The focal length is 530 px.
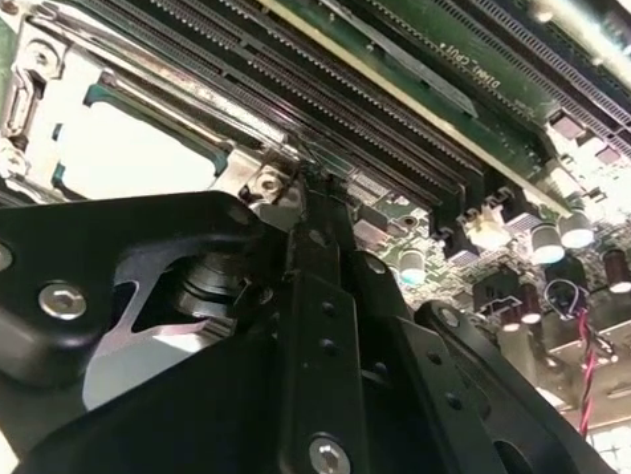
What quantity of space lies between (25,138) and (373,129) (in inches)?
4.04

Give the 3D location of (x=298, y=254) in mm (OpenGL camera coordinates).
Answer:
(-4, -4, -112)

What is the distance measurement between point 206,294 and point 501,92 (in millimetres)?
85

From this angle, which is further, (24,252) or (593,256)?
(593,256)

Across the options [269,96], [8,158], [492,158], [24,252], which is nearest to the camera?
[24,252]

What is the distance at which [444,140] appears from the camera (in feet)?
0.45

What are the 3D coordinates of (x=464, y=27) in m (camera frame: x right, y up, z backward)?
(0.033, 0.047, -0.118)

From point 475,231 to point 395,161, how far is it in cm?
2.9

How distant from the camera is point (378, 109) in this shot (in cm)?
13.4

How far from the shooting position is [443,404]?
81 millimetres

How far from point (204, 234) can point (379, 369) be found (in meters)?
0.04

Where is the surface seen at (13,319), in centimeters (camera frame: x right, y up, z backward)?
(-3.7, -1.0, -6.2)

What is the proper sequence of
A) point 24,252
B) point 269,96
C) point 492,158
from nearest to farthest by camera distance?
point 24,252, point 492,158, point 269,96

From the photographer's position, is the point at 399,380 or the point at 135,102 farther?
the point at 135,102

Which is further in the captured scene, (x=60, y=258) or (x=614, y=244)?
(x=614, y=244)

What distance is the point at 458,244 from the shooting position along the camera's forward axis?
147mm

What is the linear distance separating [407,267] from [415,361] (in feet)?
0.28

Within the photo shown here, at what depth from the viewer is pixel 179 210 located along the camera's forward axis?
0.10 meters

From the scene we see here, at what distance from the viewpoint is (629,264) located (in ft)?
0.55

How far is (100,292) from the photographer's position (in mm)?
73

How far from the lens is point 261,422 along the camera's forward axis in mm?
71

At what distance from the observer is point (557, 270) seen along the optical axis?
170 mm

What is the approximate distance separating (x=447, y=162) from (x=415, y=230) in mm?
31
